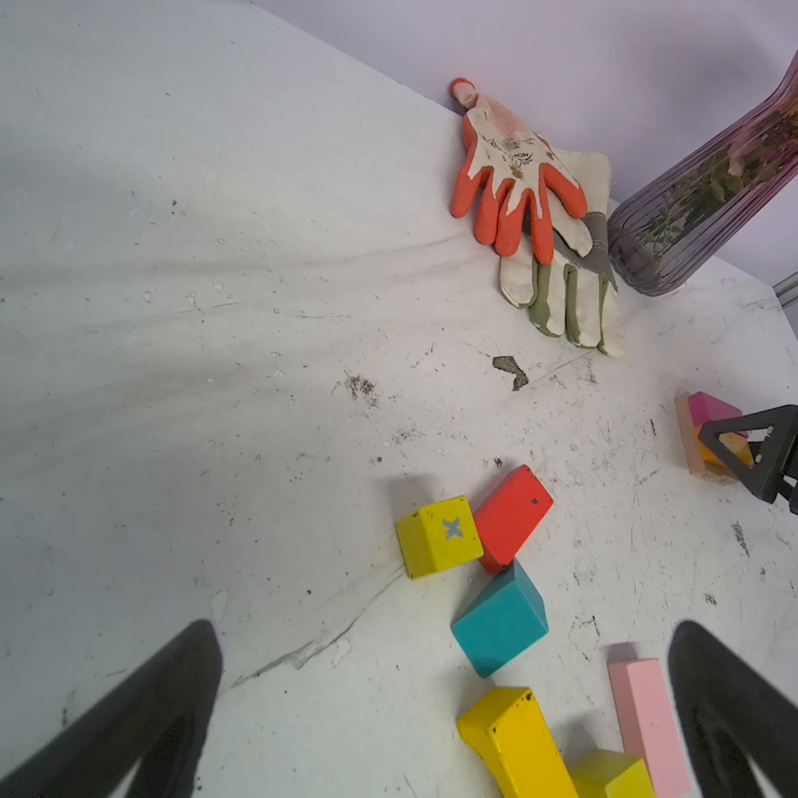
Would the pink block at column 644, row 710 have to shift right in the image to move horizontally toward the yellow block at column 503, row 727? No.
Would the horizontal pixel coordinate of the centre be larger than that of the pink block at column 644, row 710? No.
